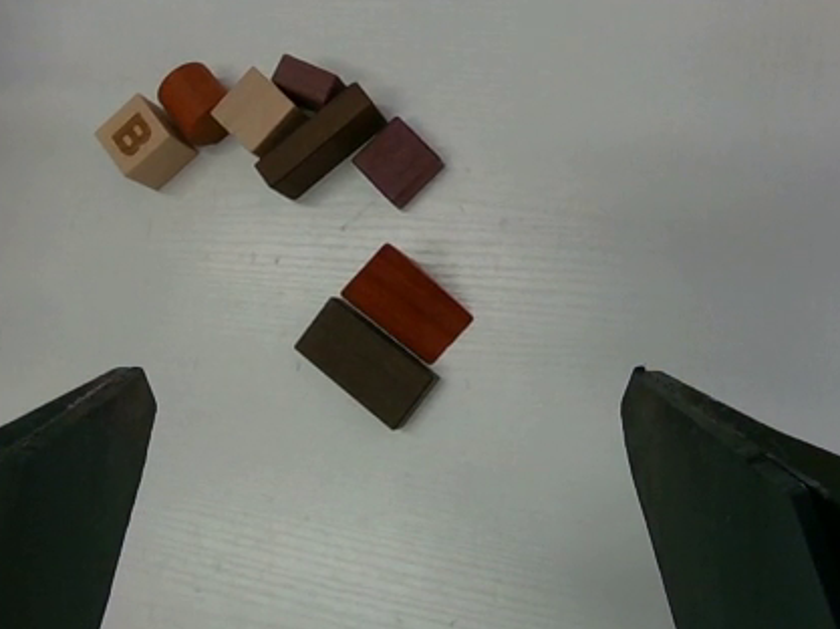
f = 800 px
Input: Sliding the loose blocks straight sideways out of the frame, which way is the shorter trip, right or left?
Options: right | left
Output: left
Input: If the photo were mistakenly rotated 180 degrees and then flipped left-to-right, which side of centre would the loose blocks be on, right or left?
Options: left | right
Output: left
